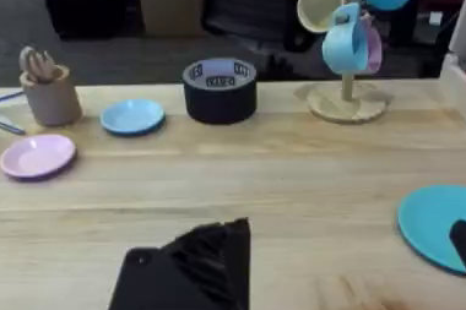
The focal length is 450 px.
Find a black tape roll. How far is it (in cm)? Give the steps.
Location: (218, 91)
Opposite edges: (184, 91), (256, 91)
Apparent span = 256 - 184 = 72 px
Actual span ~ 9.0 cm
Distance = focal length * actual span / apparent span = 450 * 9.0 / 72 = 56.2 cm
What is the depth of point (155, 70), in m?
2.354
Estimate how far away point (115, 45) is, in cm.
260.9
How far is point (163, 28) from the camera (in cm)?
267.7
